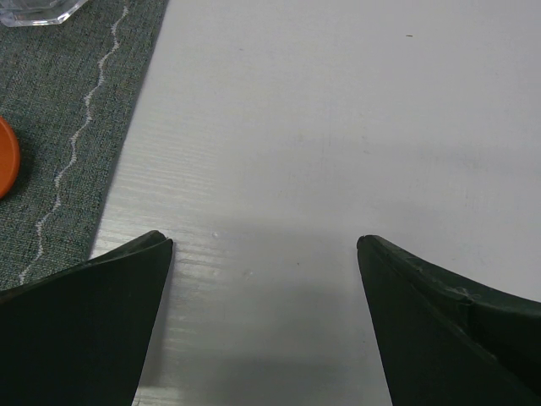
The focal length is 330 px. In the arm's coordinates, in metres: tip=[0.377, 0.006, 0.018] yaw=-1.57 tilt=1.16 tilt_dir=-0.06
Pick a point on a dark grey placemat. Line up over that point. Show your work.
Dark grey placemat: at (72, 75)
Going straight down, the gripper lands at: (260, 245)
Error right in the image ≈ -0.099 m
Error up in the image ≈ 0.085 m
Image right, in the arm's axes = (cos(yaw), sin(yaw)) = (cos(-1.57), sin(-1.57)) = (0.001, -1.000)
Image up, in the arm's axes = (-sin(yaw), cos(yaw)) = (1.000, 0.001)
Move = error right * image right + error up * image up = -0.099 * (0.001, -1.000) + 0.085 * (1.000, 0.001) = (0.085, 0.099) m
Target = tip + move = (0.377, 0.006) + (0.085, 0.099) = (0.462, 0.105) m
Distance to move = sqrt(0.085^2 + 0.099^2) = 0.130 m
Lined up to begin with (within 0.02 m)? 0.130 >= 0.02, so no
